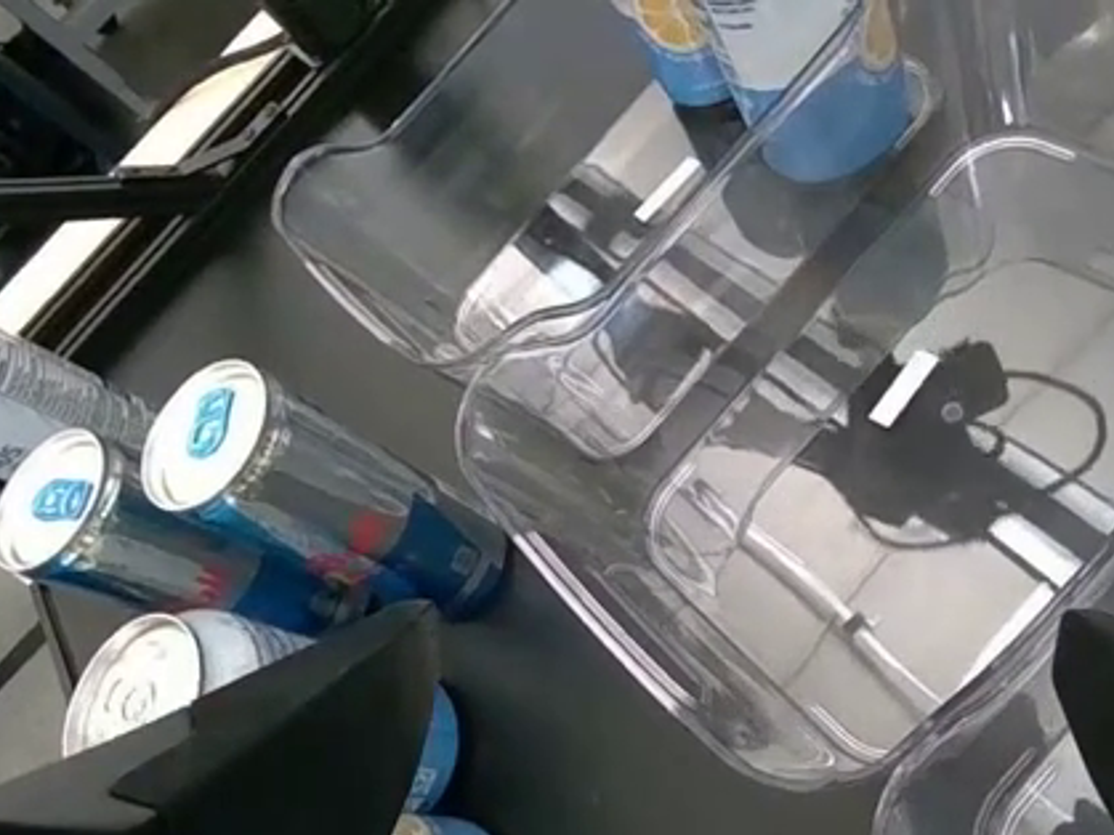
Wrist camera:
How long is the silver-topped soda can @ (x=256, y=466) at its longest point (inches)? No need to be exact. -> Around 6 in
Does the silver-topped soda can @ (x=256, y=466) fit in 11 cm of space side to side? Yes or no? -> Yes
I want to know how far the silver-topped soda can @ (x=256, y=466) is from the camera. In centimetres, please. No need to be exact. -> Around 27 cm
